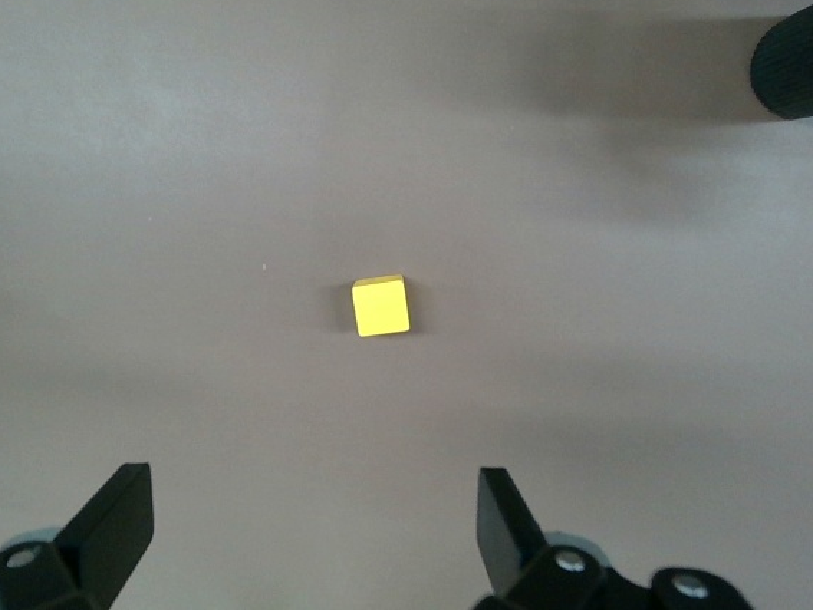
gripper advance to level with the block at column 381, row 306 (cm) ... 36.9
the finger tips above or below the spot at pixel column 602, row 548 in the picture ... above
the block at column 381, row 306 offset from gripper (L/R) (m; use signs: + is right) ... +0.037
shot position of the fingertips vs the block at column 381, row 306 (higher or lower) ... lower
